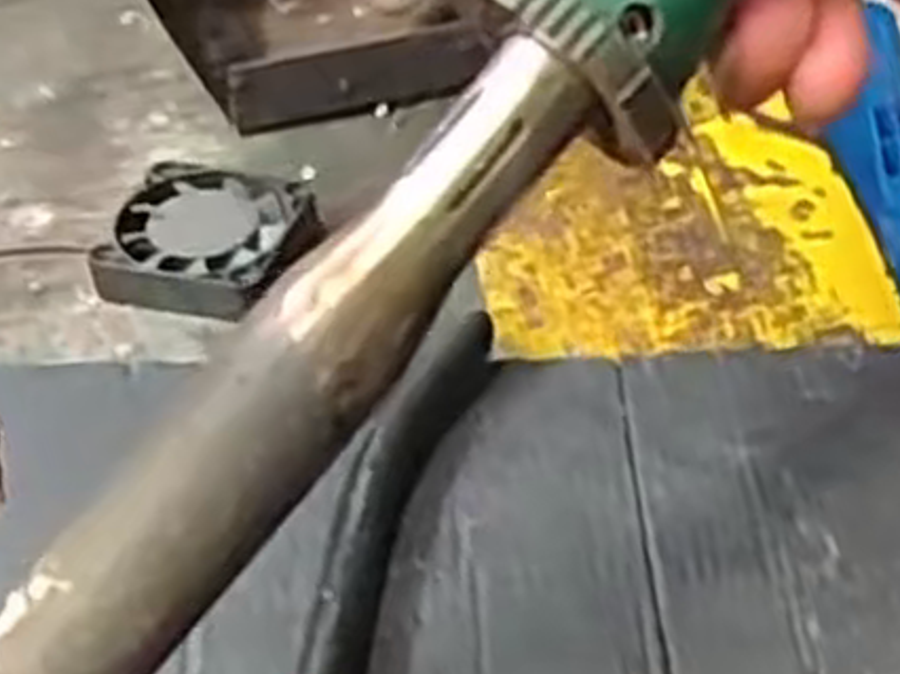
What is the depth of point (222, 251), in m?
0.353
